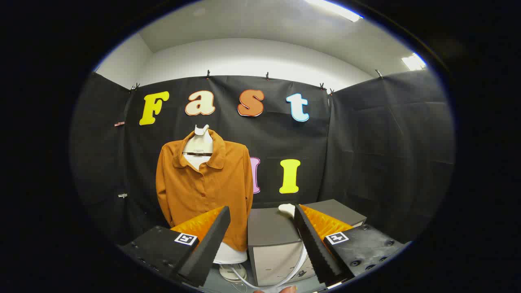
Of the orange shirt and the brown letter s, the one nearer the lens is the orange shirt.
